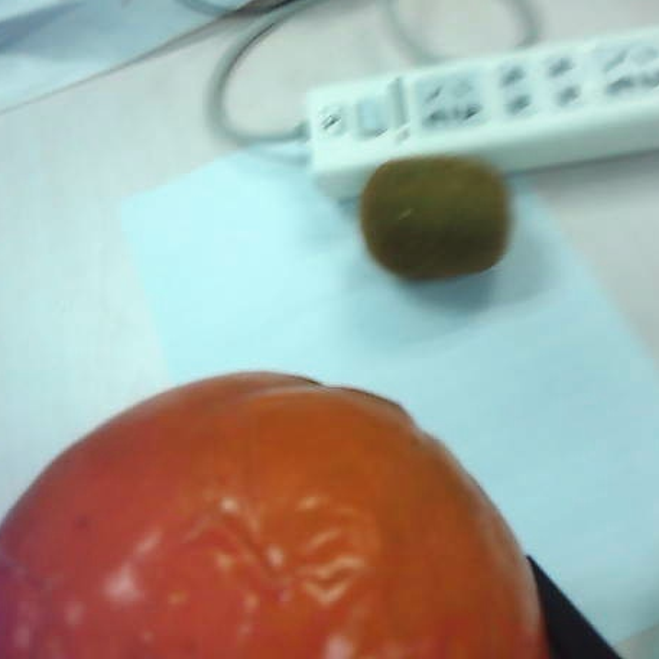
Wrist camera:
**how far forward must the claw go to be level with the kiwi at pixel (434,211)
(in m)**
0.205 meters

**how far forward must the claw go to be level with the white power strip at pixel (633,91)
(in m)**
0.258 meters

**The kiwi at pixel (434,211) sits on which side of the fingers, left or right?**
right

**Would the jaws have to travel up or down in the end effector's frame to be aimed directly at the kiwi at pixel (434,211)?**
down

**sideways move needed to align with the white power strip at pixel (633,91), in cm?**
14.2 centimeters to the right

